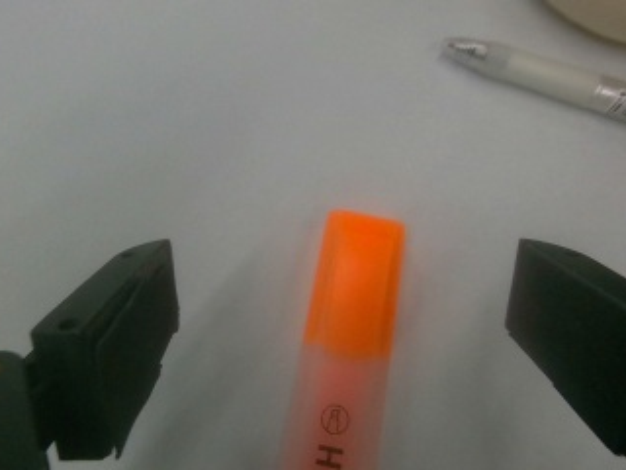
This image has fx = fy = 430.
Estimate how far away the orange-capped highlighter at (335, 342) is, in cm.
12.0
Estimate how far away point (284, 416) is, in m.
0.120
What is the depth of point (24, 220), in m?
0.136
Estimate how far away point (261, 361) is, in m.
0.124
